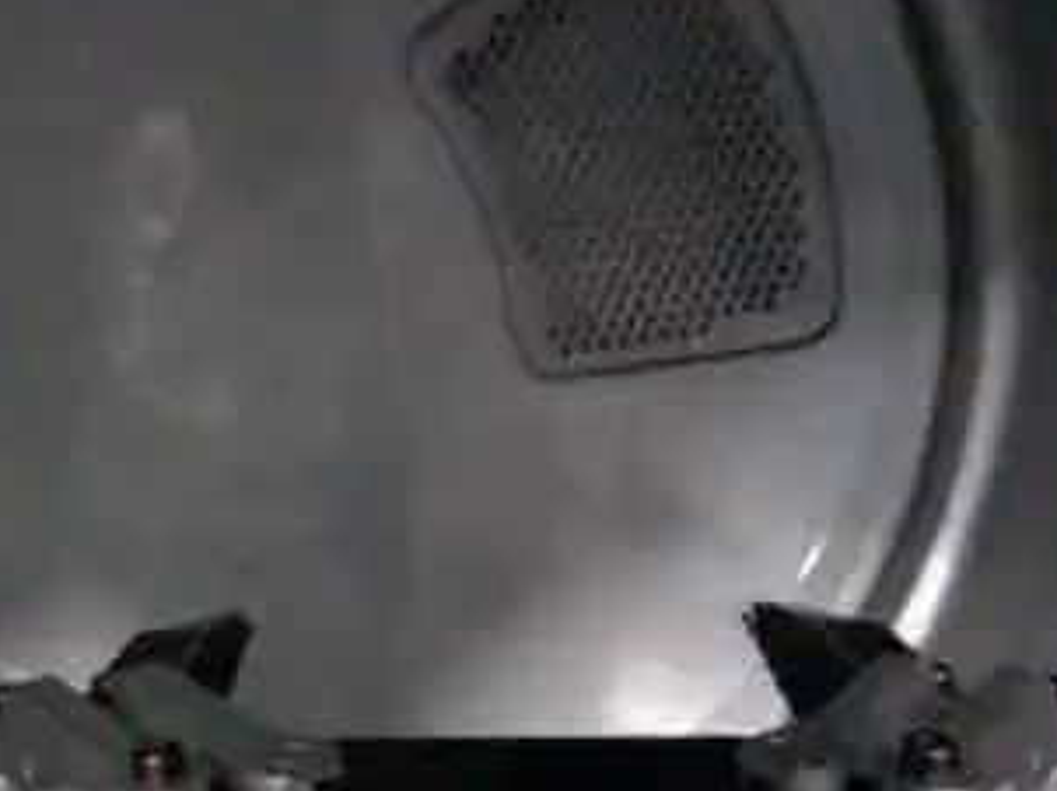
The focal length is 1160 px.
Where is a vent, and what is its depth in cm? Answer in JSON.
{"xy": [642, 120], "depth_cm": 55.5}
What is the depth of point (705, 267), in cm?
56.6
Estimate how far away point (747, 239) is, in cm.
56.5
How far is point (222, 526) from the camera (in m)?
0.558
